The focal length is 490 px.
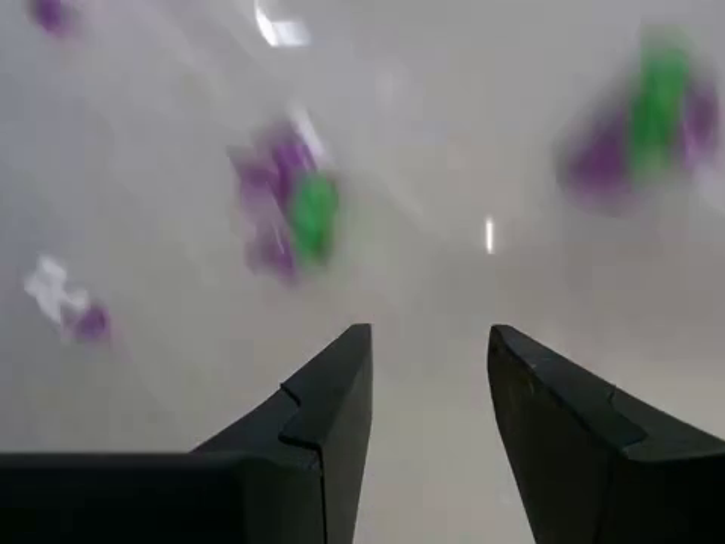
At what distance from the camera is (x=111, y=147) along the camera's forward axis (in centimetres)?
24.1

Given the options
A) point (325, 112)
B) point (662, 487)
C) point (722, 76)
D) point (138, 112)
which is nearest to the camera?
point (662, 487)

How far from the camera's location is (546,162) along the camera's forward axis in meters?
0.157

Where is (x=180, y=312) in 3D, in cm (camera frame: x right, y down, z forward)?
(-8.4, 1.9, 23.4)

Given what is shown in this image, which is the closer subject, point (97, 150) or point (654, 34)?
point (654, 34)

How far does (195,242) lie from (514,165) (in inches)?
5.61

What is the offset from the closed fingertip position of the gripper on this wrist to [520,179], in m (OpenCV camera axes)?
(0.035, -0.049, 0.053)

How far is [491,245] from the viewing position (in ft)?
0.551

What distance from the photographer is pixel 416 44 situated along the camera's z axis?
171mm

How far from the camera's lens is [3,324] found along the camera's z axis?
296 mm

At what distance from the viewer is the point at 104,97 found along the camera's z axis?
0.239m

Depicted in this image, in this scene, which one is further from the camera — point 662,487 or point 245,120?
point 245,120

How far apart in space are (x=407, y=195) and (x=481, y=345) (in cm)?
6.0

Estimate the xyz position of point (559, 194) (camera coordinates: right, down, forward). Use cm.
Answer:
(6.5, -2.5, 15.6)

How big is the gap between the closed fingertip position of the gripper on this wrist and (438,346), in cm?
7.4

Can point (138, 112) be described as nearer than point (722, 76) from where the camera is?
No

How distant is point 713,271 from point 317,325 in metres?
0.140

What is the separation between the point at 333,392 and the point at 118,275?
0.689 ft

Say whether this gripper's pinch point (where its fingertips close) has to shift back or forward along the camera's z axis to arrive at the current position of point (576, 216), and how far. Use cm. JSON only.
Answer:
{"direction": "forward", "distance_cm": 4.6}

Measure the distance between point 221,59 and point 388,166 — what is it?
0.291 feet

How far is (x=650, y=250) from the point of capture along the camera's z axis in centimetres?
14.6

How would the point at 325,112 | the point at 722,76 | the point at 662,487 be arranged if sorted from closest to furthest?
the point at 662,487
the point at 722,76
the point at 325,112

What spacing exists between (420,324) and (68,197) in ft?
0.640

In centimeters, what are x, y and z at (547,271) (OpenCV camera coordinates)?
(6.2, 0.0, 16.1)

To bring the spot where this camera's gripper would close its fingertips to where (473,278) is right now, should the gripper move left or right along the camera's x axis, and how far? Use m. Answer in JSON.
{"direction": "right", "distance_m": 0.021}

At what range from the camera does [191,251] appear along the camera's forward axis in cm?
22.7

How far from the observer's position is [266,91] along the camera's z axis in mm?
200
